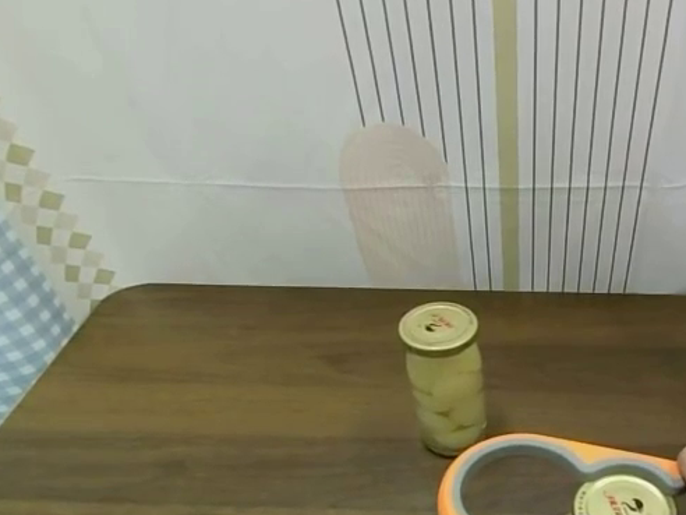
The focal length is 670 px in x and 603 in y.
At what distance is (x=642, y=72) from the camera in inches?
20.21

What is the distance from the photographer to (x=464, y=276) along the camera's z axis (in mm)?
696

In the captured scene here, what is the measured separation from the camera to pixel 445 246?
67.4 cm

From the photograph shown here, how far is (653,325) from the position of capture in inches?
24.24

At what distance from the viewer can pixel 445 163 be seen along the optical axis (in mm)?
606

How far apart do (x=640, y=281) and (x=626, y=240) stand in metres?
0.067

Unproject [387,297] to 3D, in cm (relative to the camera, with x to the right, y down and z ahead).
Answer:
(4.6, 4.7, 72.5)

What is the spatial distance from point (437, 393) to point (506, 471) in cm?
10.5

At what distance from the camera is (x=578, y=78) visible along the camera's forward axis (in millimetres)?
528

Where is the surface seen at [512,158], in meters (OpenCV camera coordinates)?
(0.146, -0.098, 0.586)

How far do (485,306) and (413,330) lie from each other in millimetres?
249

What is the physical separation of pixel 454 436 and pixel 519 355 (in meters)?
0.144

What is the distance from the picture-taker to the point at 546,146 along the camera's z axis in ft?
1.874

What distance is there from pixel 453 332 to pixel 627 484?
6.78 inches

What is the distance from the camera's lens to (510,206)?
2.039 ft

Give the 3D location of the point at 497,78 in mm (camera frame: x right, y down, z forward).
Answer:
(122, -156, 542)

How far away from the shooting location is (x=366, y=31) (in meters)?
0.542
